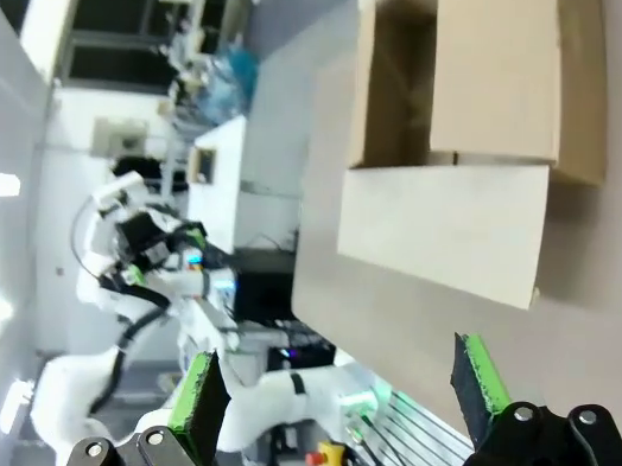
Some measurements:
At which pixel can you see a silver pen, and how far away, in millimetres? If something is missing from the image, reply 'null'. null
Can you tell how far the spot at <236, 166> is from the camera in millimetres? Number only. 1769
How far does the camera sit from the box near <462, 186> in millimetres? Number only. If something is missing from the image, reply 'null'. 412
